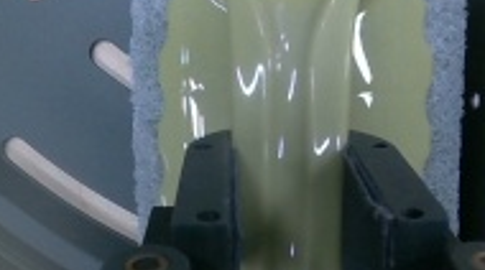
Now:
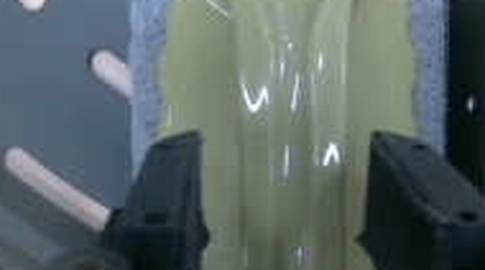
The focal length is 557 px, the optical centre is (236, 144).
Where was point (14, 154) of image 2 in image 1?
[14, 143]
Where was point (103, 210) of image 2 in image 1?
[104, 201]
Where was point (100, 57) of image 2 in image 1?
[102, 47]
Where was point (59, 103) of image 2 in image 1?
[61, 93]
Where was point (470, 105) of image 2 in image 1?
[476, 103]
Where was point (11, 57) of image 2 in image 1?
[12, 46]
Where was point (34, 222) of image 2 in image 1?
[35, 213]
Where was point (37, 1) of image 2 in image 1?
out of view
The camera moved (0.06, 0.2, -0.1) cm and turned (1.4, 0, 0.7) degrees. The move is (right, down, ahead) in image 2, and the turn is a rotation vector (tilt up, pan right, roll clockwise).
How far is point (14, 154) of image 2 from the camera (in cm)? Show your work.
Same point in image 1: (14, 143)
Lens distortion: small
Without the rotation = (14, 143) rotated by (-1.4, 0, -0.7) degrees = (14, 159)
Parallax in y = 159 − 154 = 5 px, too small to triangulate
Depth by eye ≈ 17.1 cm
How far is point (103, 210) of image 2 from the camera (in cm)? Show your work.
Same point in image 1: (104, 201)
Lens distortion: small
Without the rotation = (104, 201) rotated by (-1.4, 0, -0.7) degrees = (104, 216)
Parallax in y = 216 − 210 = 6 px, too small to triangulate
Depth by eye ≈ 17.1 cm
